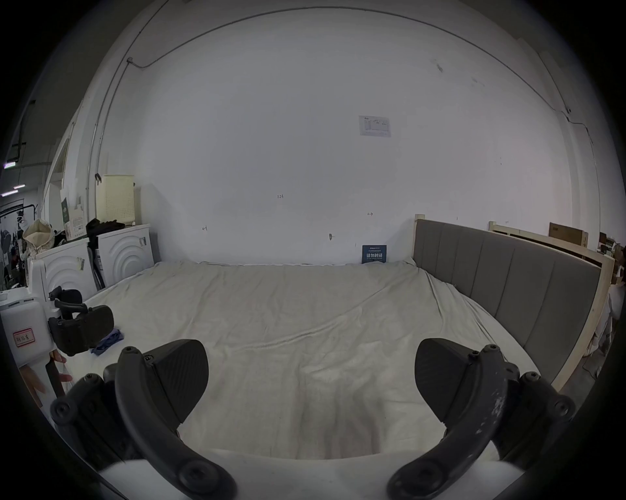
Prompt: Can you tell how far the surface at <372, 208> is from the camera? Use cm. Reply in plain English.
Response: The estimated depth of the surface at <372, 208> from the camera is 118.9 cm.

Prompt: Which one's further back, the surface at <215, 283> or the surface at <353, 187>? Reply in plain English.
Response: Given the surface at <215, 283> and the surface at <353, 187>, the farther one from the lens is the surface at <353, 187>.

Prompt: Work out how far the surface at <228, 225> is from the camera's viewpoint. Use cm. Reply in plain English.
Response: From the lens, the surface at <228, 225> is about 127.6 cm away.

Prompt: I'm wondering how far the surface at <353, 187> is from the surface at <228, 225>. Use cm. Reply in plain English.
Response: A string stretched from the surface at <228, 225> to the surface at <353, 187> would measure 93.5 cm.

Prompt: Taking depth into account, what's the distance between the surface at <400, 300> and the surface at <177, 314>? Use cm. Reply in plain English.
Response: The distance from the surface at <400, 300> to the surface at <177, 314> is 86.6 cm.

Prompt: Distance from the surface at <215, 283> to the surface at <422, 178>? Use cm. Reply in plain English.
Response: The surface at <422, 178> and the surface at <215, 283> are 148.1 cm apart.

